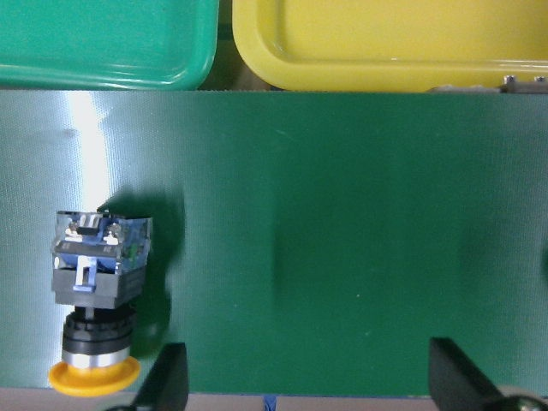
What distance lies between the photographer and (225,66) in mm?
252

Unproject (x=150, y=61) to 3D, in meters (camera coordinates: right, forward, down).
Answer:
(-0.078, 0.248, -0.090)

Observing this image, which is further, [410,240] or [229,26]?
[229,26]

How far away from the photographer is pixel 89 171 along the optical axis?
192 millimetres

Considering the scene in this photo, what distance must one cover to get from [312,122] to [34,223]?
0.14 meters

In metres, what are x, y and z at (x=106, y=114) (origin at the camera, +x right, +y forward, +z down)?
(-0.080, 0.189, -0.043)

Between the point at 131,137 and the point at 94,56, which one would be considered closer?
the point at 131,137

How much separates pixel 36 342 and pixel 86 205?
7.7cm

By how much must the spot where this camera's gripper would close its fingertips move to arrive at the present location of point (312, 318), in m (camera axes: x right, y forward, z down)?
(0.006, 0.038, -0.001)

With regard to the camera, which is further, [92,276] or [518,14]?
[518,14]

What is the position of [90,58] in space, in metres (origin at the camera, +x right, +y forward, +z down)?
(-0.116, 0.249, -0.092)

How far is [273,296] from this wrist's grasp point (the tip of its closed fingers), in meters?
0.04

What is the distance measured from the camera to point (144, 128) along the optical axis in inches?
7.46

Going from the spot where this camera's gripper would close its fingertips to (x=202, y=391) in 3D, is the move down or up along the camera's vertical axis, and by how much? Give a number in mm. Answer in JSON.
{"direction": "down", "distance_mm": 37}

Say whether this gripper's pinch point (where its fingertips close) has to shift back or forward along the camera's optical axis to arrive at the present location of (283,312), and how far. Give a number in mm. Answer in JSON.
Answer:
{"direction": "forward", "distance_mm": 37}

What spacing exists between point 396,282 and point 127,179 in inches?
5.53

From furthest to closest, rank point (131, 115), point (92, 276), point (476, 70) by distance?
1. point (476, 70)
2. point (131, 115)
3. point (92, 276)

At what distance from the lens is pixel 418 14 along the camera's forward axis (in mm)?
245

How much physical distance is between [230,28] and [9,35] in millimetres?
140

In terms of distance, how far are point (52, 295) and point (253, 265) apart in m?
0.10

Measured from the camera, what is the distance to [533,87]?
0.602 ft

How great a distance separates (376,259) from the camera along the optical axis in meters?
0.19

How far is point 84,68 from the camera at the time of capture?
9.22 inches

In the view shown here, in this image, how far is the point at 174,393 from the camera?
12.8 cm

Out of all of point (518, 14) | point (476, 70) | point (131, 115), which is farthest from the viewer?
point (518, 14)

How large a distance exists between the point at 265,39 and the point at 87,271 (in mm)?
153

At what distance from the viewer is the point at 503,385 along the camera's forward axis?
200mm
